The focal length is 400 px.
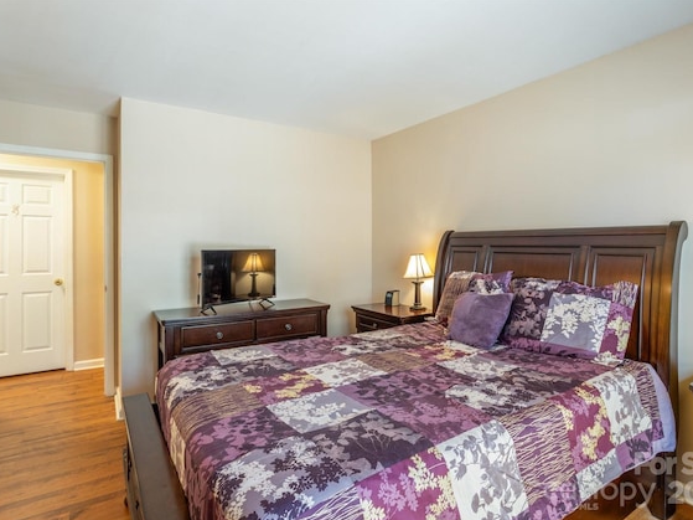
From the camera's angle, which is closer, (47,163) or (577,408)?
(577,408)

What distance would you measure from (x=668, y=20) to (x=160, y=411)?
127 inches

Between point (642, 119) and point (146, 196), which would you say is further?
point (146, 196)

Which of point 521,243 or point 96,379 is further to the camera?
point 96,379

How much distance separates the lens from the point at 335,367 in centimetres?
197

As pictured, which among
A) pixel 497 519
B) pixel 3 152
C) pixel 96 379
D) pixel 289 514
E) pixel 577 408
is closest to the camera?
pixel 289 514

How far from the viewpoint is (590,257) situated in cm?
236

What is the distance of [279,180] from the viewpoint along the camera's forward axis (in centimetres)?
399

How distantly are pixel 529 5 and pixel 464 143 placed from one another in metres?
1.49

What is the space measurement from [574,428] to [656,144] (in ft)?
5.72

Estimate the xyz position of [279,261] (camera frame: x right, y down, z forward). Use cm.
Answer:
(-66, 1, 402)

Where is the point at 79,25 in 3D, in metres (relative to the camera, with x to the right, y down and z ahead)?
(-1.42, -1.25, 2.21)

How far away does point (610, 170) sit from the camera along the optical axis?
2.40 meters

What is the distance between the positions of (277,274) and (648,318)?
302 cm

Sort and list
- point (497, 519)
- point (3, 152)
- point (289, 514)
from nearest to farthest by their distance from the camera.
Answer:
point (289, 514)
point (497, 519)
point (3, 152)

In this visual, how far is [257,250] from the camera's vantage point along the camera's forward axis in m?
3.58

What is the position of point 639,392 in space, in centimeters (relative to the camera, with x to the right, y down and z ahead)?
(136, 62, 179)

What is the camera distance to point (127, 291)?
3324 mm

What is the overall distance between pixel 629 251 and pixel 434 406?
5.22ft

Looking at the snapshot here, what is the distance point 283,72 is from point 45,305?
12.8 ft

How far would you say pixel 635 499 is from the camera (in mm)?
1980

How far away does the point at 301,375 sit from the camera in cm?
186

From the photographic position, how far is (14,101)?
3324 mm
